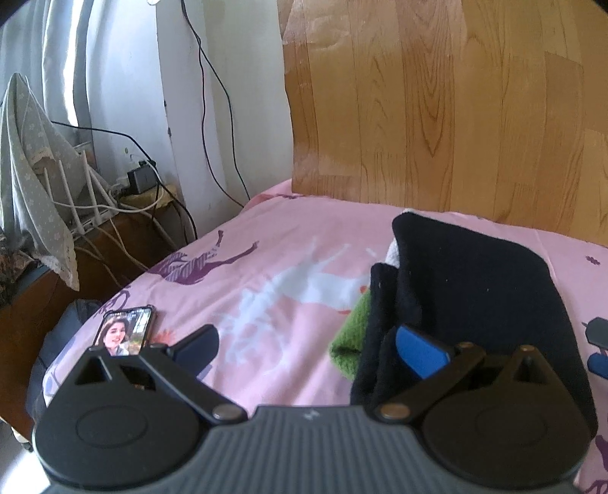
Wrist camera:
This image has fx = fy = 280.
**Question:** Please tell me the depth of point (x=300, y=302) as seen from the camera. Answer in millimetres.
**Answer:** 279 millimetres.

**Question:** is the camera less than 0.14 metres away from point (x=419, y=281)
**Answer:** No.

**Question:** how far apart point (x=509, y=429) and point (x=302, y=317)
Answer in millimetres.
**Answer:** About 223 millimetres apart.

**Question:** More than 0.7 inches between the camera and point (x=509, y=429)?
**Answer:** Yes.

